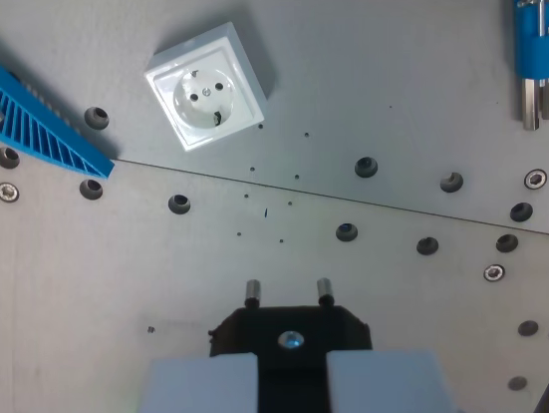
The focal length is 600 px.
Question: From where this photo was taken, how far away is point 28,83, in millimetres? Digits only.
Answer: 449

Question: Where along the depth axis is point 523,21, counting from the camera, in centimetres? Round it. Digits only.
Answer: 41

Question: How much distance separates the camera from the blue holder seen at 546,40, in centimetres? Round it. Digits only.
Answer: 41

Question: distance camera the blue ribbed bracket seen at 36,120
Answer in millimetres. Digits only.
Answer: 427

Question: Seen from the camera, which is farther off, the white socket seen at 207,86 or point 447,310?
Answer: point 447,310

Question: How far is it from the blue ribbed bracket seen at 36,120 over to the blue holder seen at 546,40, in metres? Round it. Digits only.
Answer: 0.35

